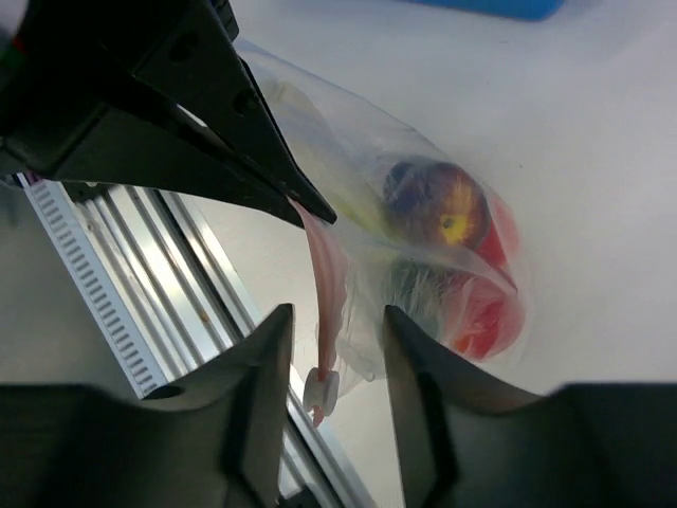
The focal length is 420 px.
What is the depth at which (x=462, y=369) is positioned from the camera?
0.285 feet

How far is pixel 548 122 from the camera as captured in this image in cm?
44.9

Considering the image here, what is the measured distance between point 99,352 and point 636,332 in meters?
0.594

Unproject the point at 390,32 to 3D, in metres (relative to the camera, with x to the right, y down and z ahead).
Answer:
(0.055, -0.257, 0.466)

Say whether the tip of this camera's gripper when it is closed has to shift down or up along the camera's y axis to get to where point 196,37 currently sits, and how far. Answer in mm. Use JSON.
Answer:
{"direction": "up", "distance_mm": 70}

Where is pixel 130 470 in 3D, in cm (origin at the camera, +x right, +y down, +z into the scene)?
(-2.1, 2.1, 4.1)

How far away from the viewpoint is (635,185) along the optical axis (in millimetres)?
439

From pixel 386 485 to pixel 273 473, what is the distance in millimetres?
400

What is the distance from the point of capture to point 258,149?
0.445ft

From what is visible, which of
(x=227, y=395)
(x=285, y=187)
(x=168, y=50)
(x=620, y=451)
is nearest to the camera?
(x=620, y=451)

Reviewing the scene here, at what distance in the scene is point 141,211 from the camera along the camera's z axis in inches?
18.92

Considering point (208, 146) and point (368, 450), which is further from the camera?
point (368, 450)

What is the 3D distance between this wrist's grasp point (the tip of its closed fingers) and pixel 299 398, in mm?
340

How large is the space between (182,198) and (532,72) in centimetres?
41.8

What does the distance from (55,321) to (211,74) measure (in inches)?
19.72

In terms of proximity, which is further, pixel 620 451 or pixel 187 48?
pixel 187 48

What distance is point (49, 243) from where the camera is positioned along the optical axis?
0.488 m

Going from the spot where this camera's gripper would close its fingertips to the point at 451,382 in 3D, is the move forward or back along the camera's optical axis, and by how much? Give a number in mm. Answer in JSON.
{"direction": "back", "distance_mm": 71}

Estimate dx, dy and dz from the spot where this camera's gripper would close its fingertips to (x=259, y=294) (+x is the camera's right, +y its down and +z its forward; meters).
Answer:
(-0.091, 0.021, 0.316)

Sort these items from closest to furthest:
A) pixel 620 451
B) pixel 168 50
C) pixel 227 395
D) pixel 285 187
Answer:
pixel 620 451 < pixel 227 395 < pixel 168 50 < pixel 285 187

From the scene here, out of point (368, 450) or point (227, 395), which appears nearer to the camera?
point (227, 395)

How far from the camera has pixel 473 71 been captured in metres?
0.458

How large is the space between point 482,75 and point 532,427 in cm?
49.0

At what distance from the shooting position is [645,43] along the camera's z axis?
1.458 feet

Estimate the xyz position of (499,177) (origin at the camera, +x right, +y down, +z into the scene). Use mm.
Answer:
(171, -89, 450)

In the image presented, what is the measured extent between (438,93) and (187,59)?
16.23 inches

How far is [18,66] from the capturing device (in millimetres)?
89
